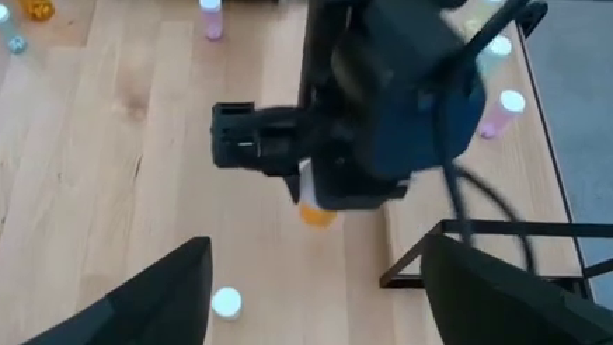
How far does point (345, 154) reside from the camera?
0.928 feet

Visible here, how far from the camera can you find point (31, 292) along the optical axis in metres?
0.449

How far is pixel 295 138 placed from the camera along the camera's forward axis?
0.323 m

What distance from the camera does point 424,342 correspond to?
0.473m

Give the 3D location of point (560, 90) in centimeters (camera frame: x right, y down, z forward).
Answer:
(92.1, -29.9, 170.1)

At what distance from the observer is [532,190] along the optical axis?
1.679 ft

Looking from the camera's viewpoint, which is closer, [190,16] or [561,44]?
[190,16]

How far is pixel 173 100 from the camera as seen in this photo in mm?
564

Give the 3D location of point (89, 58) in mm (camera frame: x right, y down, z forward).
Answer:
(-286, -150, 577)

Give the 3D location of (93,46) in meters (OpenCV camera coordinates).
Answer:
(-0.284, -0.167, 0.585)

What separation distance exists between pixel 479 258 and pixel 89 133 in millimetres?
536

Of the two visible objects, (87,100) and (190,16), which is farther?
(190,16)

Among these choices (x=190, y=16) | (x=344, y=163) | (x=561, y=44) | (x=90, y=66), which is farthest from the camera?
(x=561, y=44)

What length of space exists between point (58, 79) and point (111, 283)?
0.280 m

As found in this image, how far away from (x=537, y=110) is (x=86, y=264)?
54.8 cm

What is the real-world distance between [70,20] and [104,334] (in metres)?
0.657

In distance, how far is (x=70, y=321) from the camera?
0.064m

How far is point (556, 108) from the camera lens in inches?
65.45

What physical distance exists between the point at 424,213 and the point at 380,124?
0.976 ft

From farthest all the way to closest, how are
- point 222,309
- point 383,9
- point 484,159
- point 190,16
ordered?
1. point 190,16
2. point 484,159
3. point 222,309
4. point 383,9

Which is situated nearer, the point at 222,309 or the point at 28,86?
the point at 222,309

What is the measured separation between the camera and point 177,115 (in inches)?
21.87

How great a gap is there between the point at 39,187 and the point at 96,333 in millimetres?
517
